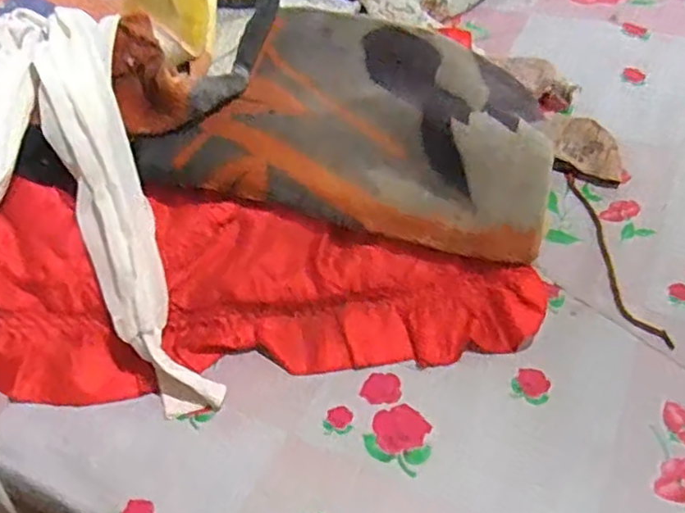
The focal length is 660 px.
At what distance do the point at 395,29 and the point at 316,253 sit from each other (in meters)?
0.30

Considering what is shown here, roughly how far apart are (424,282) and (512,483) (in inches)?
7.94

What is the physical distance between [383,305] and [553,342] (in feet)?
0.53

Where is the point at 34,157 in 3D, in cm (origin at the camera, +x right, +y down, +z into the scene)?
(-27.8, -8.9, 59.7)

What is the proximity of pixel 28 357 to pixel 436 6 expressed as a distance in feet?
2.35

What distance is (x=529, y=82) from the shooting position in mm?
852

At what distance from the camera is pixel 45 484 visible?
22.35 inches

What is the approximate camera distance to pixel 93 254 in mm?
603

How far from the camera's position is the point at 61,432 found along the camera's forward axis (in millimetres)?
589

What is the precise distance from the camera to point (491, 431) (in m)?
0.57

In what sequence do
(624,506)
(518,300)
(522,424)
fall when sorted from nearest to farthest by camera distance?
(624,506), (522,424), (518,300)

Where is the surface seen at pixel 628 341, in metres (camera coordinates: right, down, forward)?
(0.263, 0.078, 0.603)

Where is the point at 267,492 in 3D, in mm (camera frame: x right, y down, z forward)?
(-61, 192, 540)

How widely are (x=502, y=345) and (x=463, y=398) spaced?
0.07 meters

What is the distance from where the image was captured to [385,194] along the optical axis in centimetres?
62.1

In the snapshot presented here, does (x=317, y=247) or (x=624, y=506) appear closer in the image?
(x=624, y=506)

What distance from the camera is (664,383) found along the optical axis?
22.49 inches

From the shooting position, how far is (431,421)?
1.887ft

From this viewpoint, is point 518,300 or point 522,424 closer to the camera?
point 522,424

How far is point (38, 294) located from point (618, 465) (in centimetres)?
51.6

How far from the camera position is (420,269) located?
2.125ft

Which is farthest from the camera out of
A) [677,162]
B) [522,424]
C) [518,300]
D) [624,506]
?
[677,162]

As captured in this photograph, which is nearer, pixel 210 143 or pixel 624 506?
pixel 624 506
